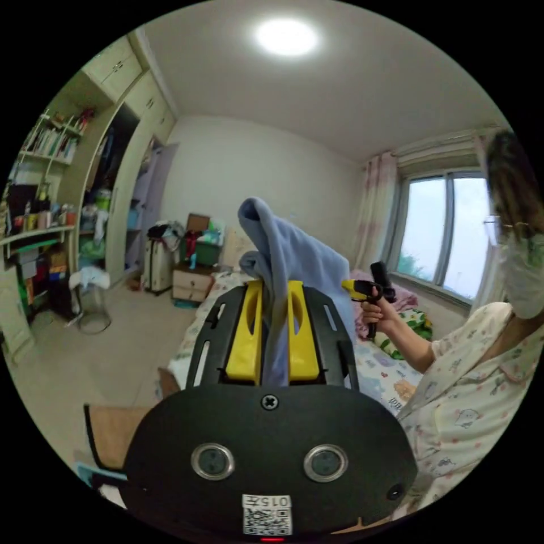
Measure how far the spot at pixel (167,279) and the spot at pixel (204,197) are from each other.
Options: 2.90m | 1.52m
1.52m
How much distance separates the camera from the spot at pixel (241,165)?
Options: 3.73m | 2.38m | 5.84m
2.38m
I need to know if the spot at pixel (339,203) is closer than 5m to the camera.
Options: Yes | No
Yes
